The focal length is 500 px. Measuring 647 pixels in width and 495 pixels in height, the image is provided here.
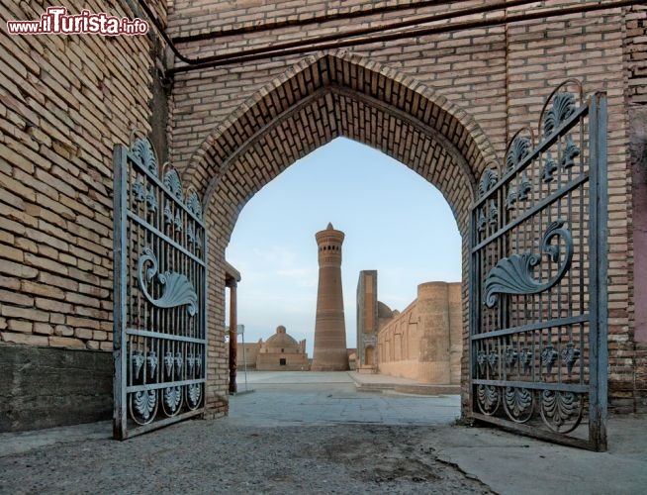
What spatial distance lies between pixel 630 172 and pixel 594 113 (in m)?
1.95

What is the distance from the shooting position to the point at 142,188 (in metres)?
3.83

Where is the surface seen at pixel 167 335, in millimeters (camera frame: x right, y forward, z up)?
(-1239, 3953, -696)

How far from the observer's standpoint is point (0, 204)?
2951mm

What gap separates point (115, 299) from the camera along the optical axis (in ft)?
10.5

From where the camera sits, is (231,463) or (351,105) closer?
(231,463)

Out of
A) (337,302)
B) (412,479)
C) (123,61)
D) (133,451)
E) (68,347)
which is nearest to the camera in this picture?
(412,479)

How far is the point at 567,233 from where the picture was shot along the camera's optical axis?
10.2ft

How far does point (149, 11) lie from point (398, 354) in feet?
52.7

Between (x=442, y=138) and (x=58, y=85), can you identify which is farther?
(x=442, y=138)

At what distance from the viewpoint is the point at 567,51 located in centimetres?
467

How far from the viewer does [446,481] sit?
2309 millimetres

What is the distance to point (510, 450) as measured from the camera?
2938 mm

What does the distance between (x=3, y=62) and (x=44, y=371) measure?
195 centimetres

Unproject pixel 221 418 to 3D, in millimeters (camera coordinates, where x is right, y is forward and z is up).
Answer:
(-1038, 5039, -1729)

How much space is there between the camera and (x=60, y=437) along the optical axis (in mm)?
3068

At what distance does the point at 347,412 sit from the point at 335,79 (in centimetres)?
401

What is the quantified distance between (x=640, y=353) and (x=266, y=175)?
4.40 meters

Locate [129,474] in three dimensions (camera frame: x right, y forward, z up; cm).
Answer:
(-93, 237, -108)

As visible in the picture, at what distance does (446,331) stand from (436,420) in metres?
8.40

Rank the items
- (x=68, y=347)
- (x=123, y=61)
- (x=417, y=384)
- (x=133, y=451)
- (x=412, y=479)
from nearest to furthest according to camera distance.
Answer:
(x=412, y=479)
(x=133, y=451)
(x=68, y=347)
(x=123, y=61)
(x=417, y=384)

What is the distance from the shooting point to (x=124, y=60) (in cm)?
457

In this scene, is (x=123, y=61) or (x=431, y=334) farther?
(x=431, y=334)
